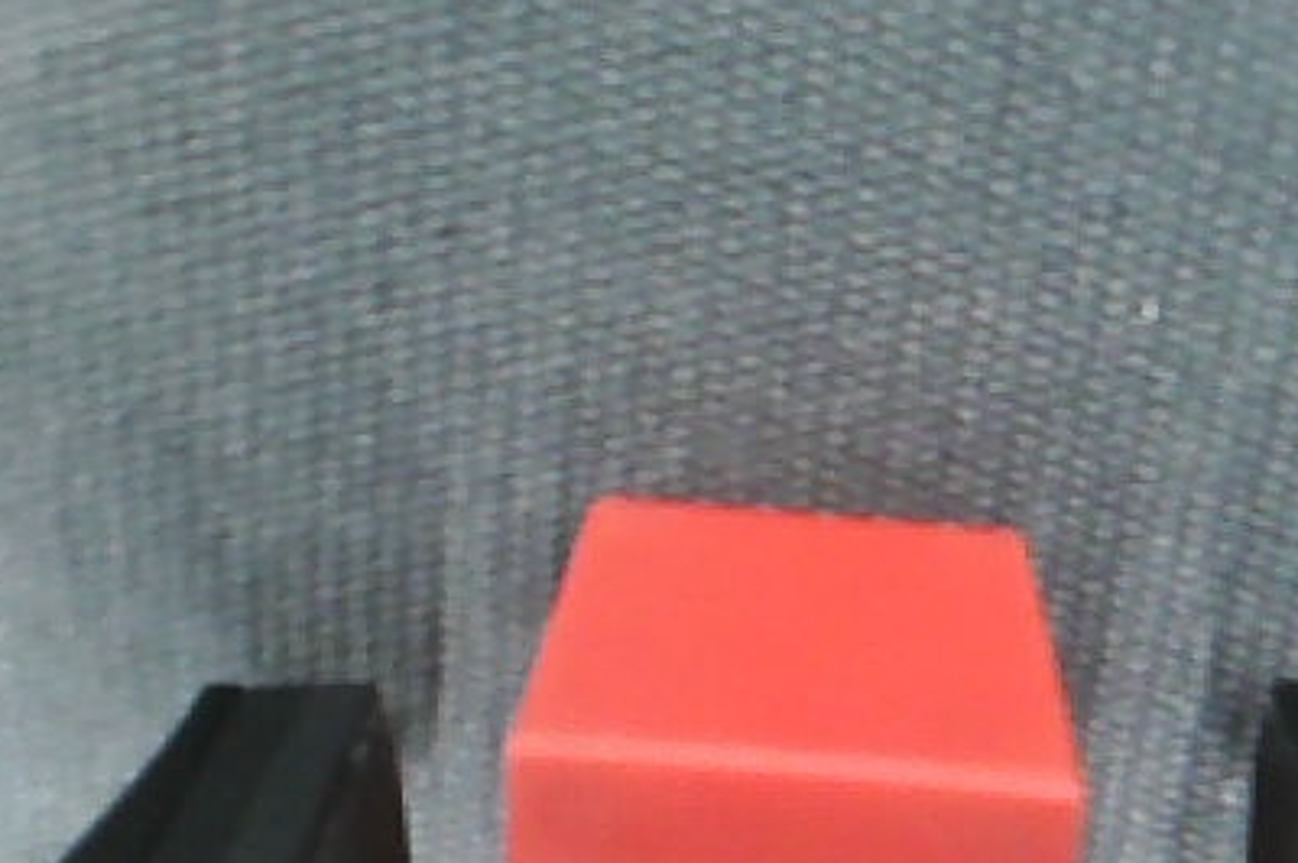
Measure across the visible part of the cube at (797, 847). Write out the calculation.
Actual size ~ 3.4 cm
Endpoints: (506, 842), (1080, 852)
Apparent size = sqrt((1080 - 506)**2 + (852 - 842)**2) = 574 px
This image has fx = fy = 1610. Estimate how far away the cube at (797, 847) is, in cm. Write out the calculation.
Distance = focal length * actual size / apparent size = 1610 * 3.4 / 574 = 9.5 cm
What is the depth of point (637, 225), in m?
0.116
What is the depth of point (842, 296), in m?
0.118
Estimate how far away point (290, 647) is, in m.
0.128
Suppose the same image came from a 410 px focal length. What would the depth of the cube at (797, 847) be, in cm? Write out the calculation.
Distance = focal length * actual size / apparent size = 410 * 3.4 / 574 = 2.4 cm
